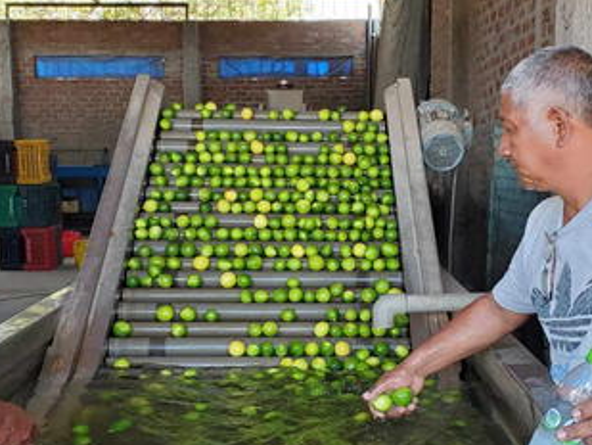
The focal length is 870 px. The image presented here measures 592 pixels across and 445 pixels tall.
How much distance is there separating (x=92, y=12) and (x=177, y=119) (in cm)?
1402

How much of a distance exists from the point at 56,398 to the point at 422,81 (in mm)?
8991

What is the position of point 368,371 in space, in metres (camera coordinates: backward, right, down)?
(-4.52, 0.38, 0.78)

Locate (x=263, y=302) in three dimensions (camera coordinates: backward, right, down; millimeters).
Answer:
(-5101, -189, 467)

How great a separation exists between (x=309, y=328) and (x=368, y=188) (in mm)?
1379

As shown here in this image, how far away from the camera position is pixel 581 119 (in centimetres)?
214

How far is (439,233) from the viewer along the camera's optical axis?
9.72m

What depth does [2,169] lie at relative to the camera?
39.2 ft

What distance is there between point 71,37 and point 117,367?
15147mm

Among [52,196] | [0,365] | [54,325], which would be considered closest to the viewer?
[0,365]

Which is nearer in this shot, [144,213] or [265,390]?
[265,390]

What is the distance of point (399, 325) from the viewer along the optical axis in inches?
193

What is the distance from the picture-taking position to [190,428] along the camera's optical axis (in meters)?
3.66

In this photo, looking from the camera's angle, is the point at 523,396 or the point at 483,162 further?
the point at 483,162

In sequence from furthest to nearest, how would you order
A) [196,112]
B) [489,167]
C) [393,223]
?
[489,167]
[196,112]
[393,223]

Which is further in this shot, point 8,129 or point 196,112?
point 8,129

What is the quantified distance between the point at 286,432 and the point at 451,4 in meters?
8.42

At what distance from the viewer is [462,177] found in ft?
32.7

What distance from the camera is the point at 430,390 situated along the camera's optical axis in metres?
4.18

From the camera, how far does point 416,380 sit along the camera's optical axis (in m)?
2.76

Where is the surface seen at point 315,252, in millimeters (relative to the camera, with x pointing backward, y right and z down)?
(-5386, 120, 185)

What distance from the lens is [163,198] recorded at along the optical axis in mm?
5802

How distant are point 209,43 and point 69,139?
3591 millimetres
